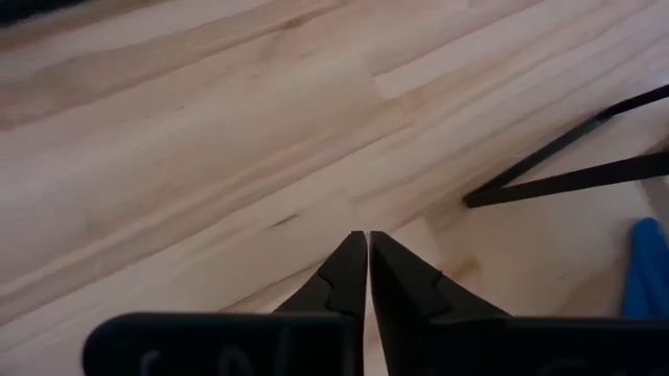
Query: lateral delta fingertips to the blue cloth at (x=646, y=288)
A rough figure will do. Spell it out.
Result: Right by twenty-seven centimetres
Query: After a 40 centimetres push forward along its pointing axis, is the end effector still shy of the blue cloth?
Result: No
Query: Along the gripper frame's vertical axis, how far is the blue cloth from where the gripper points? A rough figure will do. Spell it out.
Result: Down by thirteen centimetres
